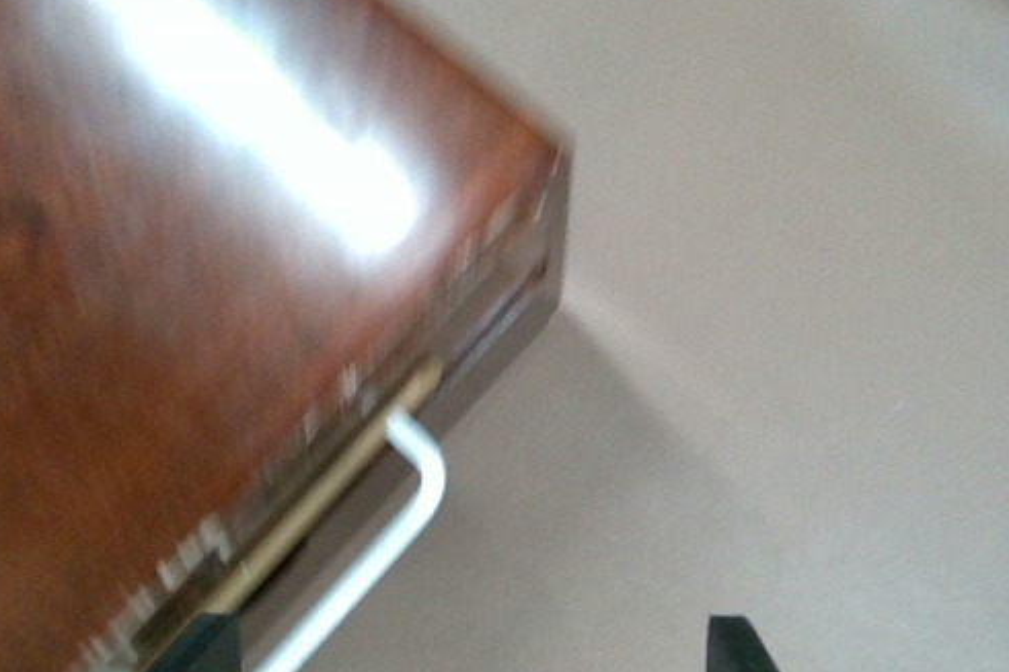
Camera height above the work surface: 41.7 cm
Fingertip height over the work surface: 24.5 cm
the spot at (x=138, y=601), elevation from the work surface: 20.8 cm
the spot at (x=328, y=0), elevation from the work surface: 21.0 cm
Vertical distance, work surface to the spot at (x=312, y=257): 21.0 cm
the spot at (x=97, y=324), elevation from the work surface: 21.1 cm
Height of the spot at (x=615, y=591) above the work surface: 0.0 cm
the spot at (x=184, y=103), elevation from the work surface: 21.0 cm
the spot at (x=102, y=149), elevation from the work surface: 21.1 cm
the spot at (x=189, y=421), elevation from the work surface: 21.0 cm
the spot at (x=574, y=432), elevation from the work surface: 0.0 cm
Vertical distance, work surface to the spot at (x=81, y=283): 21.1 cm
